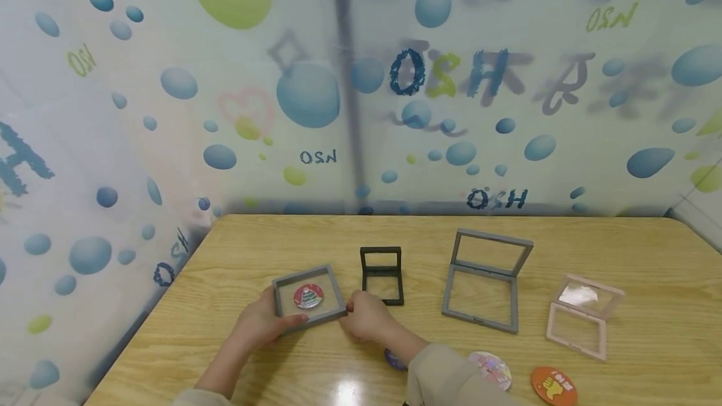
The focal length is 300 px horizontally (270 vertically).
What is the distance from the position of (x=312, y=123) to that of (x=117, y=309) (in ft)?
1.528

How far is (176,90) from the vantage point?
1.763 feet

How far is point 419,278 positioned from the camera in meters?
0.547

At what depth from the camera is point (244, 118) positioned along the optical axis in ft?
1.933

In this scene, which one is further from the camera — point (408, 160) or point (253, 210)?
point (253, 210)

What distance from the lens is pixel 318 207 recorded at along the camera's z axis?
0.739 metres

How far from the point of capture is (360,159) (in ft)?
2.104

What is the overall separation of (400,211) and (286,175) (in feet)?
0.931

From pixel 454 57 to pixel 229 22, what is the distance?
0.375 meters

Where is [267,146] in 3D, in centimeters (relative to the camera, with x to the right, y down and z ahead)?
(-19.6, -13.2, 62.5)

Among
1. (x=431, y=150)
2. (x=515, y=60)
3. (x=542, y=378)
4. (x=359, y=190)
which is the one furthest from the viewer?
(x=359, y=190)

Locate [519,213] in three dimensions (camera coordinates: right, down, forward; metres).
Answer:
(0.356, 0.025, 0.690)

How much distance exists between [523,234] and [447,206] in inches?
6.58

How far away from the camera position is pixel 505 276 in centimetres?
53.9

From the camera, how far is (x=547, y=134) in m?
0.579

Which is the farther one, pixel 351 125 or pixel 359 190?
pixel 359 190

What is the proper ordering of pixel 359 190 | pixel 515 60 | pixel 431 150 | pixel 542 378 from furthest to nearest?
pixel 359 190 > pixel 431 150 > pixel 515 60 > pixel 542 378

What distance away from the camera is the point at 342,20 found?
46.0 cm

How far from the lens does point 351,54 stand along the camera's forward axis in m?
0.492

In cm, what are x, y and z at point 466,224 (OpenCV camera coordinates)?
(22.7, 5.0, 65.4)

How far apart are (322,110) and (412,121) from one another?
176 millimetres

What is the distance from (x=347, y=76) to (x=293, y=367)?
51.6 cm
